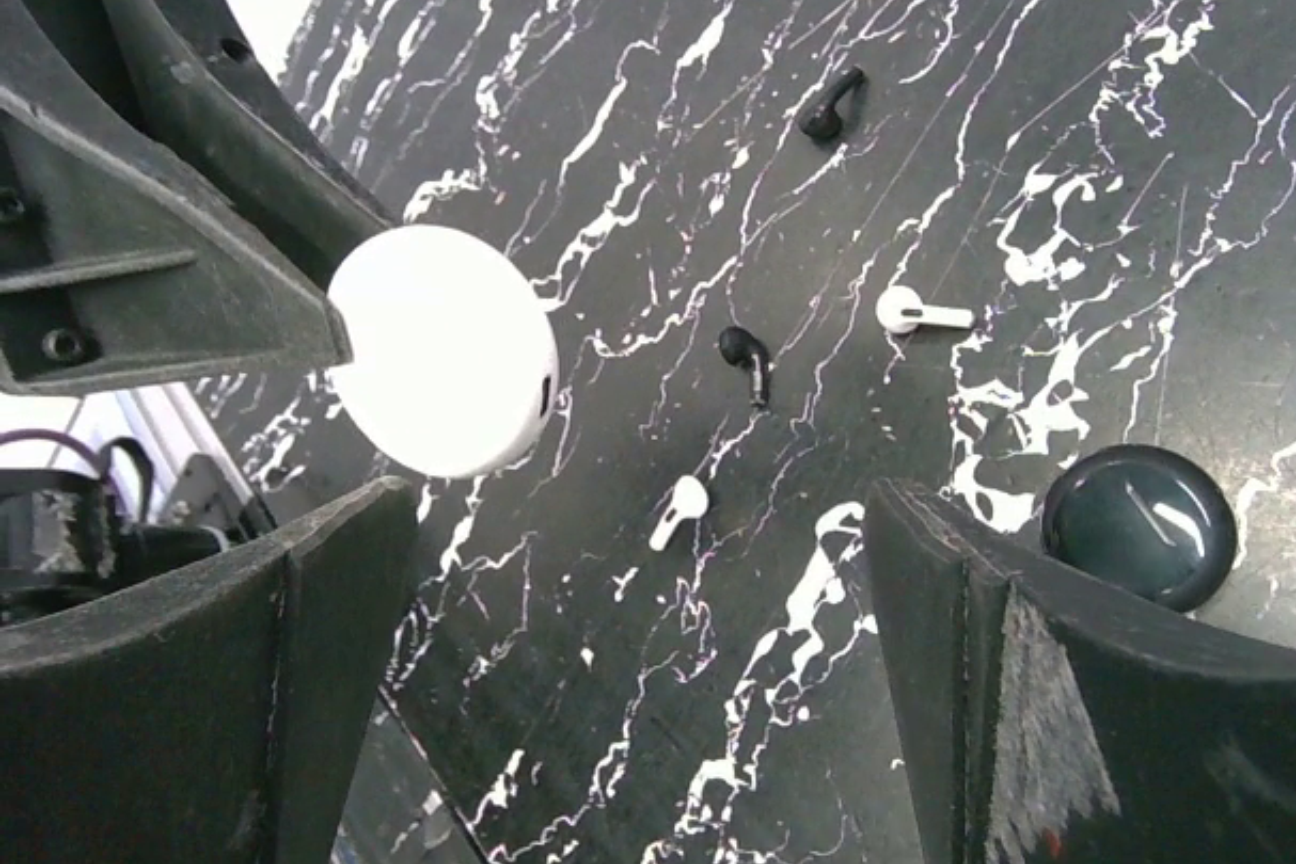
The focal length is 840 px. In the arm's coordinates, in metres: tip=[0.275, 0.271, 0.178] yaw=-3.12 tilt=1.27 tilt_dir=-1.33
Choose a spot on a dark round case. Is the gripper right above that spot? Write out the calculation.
Dark round case: at (1139, 525)
Going straight down, the gripper lands at: (931, 575)
Error right in the picture ≈ 0.065 m
Error up in the picture ≈ 0.007 m
Picture right, in the arm's axes = (cos(yaw), sin(yaw)) = (cos(-3.12), sin(-3.12)) = (-1.000, -0.022)
Picture up, in the arm's axes = (-sin(yaw), cos(yaw)) = (0.022, -1.000)
Move = error right · picture right + error up · picture up = 0.065 · (-1.000, -0.022) + 0.007 · (0.022, -1.000) = (-0.065, -0.008) m
Target = tip + move = (0.275, 0.271) + (-0.065, -0.008) = (0.210, 0.263) m
Length of the move = √((-0.065)² + (-0.008)²) = 0.065 m
Lined up (within 0.02 m)? 0.065 ≥ 0.02, so no
